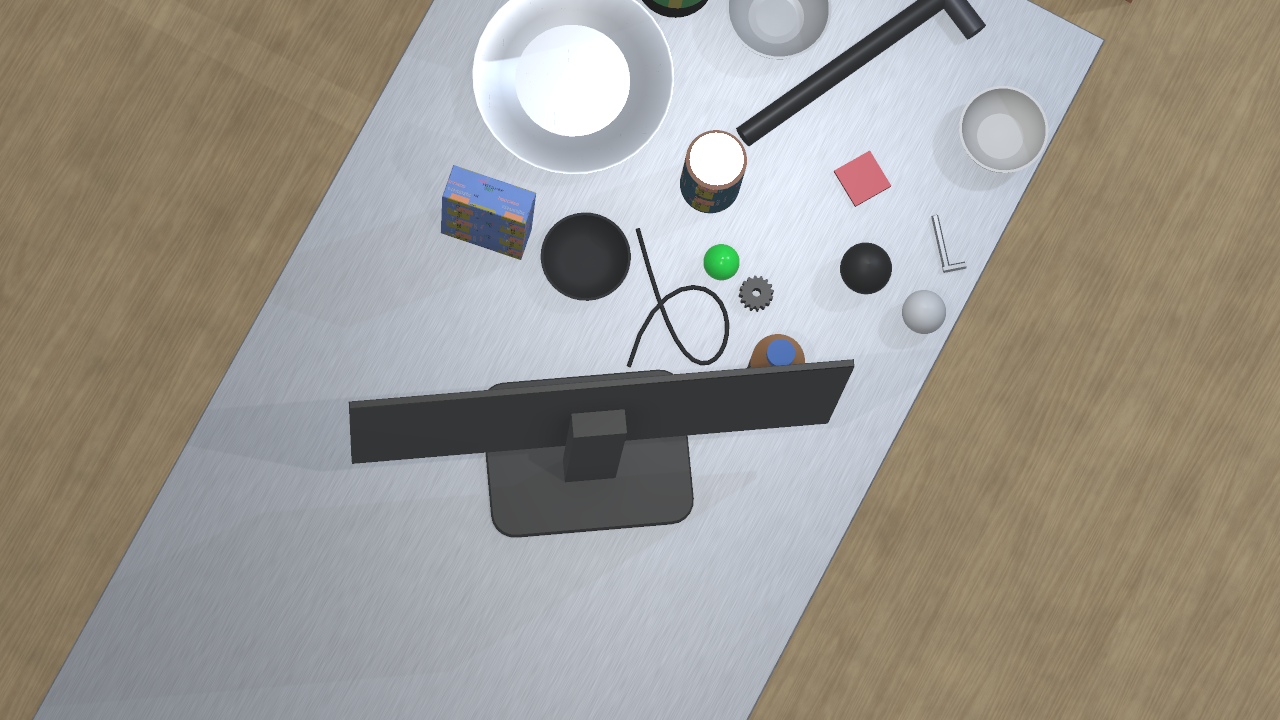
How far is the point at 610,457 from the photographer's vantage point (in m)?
5.260

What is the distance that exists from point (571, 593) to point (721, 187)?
1.530ft

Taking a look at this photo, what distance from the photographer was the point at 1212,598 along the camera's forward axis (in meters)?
6.137

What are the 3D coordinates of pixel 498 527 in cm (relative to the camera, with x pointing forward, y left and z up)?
(537.4, 15.3, -18.1)

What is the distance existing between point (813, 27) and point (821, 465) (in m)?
0.488

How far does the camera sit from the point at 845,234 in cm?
546.6

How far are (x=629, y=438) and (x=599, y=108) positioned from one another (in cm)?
39.7

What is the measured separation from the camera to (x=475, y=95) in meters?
5.451

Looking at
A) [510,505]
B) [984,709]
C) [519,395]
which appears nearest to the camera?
[519,395]

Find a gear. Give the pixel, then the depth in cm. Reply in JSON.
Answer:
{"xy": [758, 287], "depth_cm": 543.4}

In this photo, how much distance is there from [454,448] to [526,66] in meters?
0.472

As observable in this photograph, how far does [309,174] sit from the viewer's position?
618.6cm

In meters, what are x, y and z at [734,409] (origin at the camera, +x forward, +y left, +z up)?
(5.200, -0.099, -0.052)

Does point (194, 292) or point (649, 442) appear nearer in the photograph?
point (649, 442)

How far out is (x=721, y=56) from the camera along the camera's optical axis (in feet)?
18.039

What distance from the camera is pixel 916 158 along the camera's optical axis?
548.6cm

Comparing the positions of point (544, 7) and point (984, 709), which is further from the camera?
point (984, 709)

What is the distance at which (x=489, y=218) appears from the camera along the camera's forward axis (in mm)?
5296
